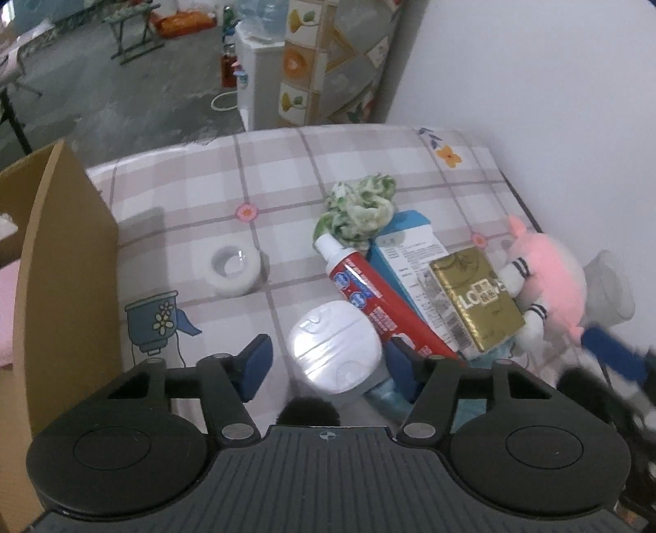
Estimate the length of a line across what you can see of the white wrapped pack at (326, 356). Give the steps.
True size ≈ 4.6 cm
Edges: (298, 372), (376, 331)
Size in pixels = √((376 − 298)² + (372 − 331)²) = 88 px
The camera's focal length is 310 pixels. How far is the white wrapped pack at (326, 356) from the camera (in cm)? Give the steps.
Depth = focal length × true size ÷ size in pixels = 310 × 4.6 ÷ 88 = 16.2 cm
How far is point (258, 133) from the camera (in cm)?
31.3
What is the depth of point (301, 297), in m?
0.238
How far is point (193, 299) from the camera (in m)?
0.219
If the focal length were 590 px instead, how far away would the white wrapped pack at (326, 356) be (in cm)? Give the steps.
Depth = focal length × true size ÷ size in pixels = 590 × 4.6 ÷ 88 = 30.8 cm
